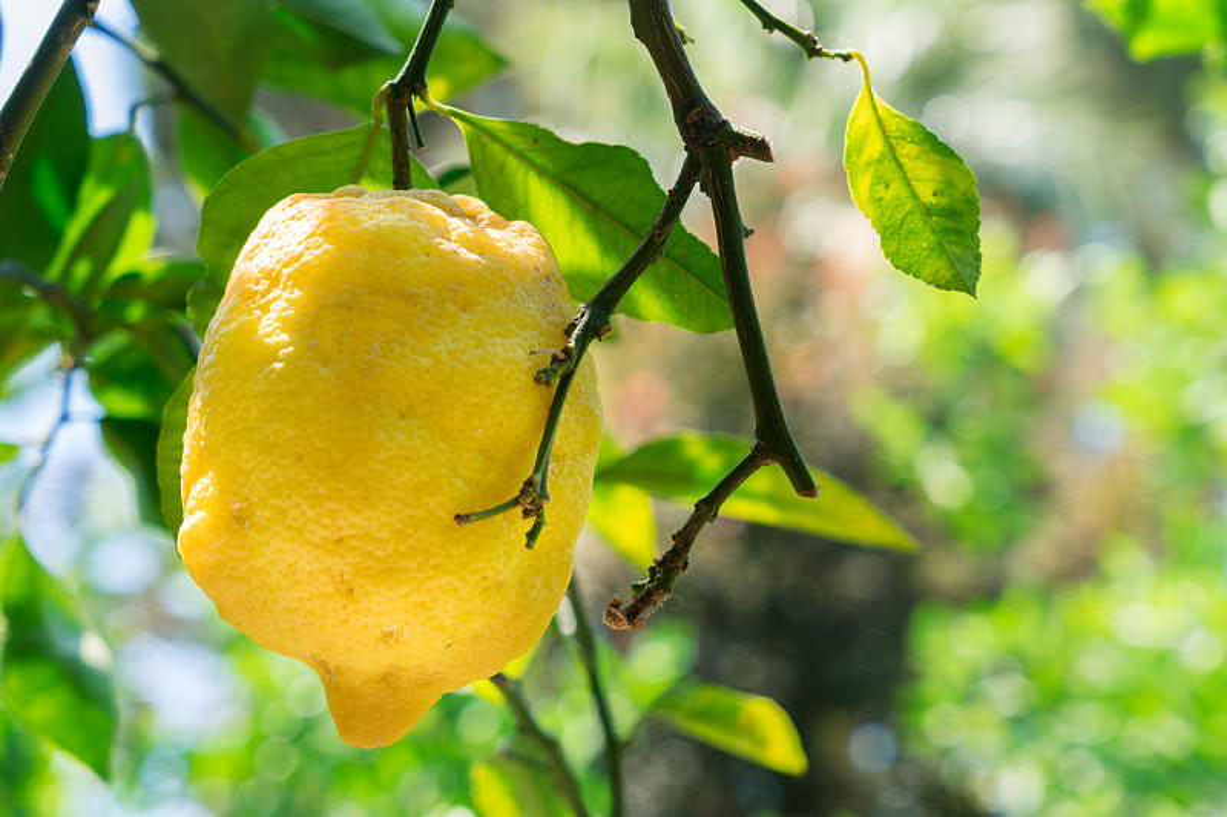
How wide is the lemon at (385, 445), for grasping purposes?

roughly 7.3 centimetres

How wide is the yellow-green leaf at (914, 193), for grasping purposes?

roughly 2.3 centimetres

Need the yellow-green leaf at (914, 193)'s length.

roughly 5.4 centimetres

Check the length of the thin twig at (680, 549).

roughly 4.3 centimetres

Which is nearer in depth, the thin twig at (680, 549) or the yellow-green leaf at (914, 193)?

the thin twig

